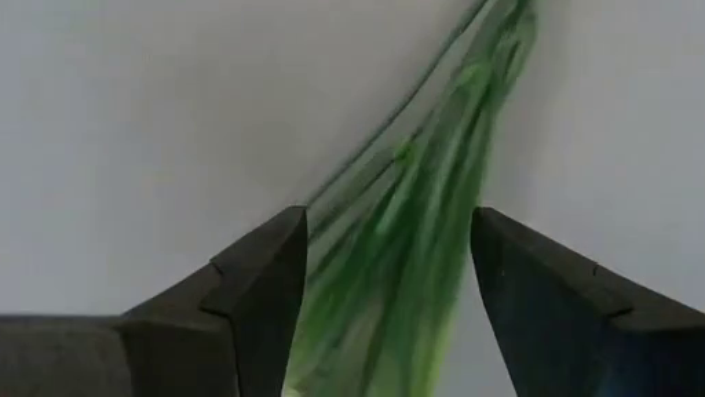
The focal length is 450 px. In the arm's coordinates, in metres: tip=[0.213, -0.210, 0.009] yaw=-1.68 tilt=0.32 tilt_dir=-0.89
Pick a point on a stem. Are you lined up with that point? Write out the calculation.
Stem: at (420, 204)
Where the gripper would land: (372, 209)
Error right in the picture ≈ 0.015 m
Error up in the picture ≈ 0.001 m
Picture right, in the arm's axes = (cos(yaw), sin(yaw)) = (cos(-1.68), sin(-1.68)) = (-0.109, -0.994)
Picture up, in the arm's axes = (-sin(yaw), cos(yaw)) = (0.994, -0.109)
Move = error right * picture right + error up * picture up = 0.015 * (-0.109, -0.994) + 0.001 * (0.994, -0.109) = (-0.001, -0.015) m
Target = tip + move = (0.213, -0.210) + (-0.001, -0.015) = (0.212, -0.225) m
Length of the move = sqrt((-0.001)^2 + (-0.015)^2) = 0.015 m
Lined up (within 0.02 m)? 0.015 < 0.02, so yes
